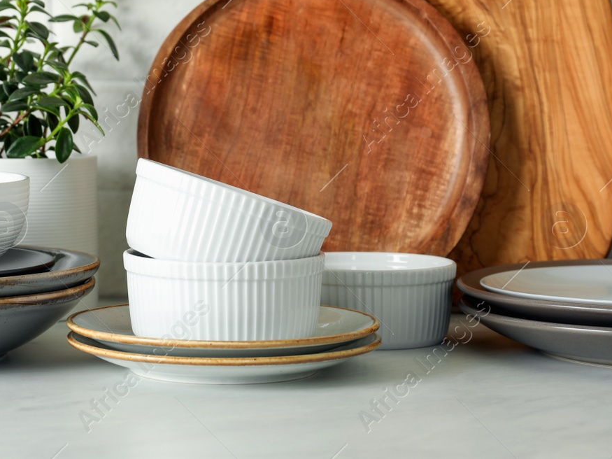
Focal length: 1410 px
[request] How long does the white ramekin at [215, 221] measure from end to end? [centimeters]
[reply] 10.0 cm
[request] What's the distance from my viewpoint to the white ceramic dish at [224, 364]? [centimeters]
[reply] 71.1 cm
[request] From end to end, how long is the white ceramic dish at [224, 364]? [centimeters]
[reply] 15.7 cm
